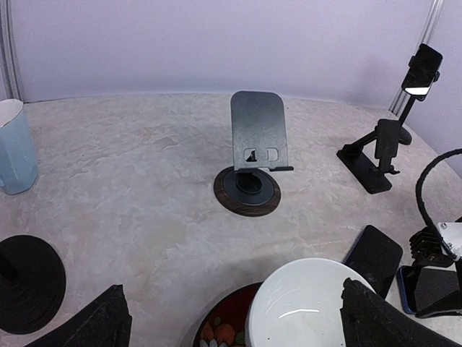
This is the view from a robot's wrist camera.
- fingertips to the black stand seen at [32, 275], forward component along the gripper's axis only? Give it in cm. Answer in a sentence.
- The black stand seen at [32, 275] is 6.2 centimetres ahead.
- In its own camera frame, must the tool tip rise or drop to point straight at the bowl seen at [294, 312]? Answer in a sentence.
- Camera frame says down.
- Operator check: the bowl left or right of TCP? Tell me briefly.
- Hmm, right.
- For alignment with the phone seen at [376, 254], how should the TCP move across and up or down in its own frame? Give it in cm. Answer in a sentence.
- To center the phone seen at [376, 254] on the tool axis, the gripper moves 19.0 centimetres to the right and 13.5 centimetres down.
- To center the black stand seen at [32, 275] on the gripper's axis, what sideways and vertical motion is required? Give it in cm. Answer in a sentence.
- Aligning the claw with the black stand seen at [32, 275] in the gripper's frame takes 20.1 centimetres to the left and 8.6 centimetres down.
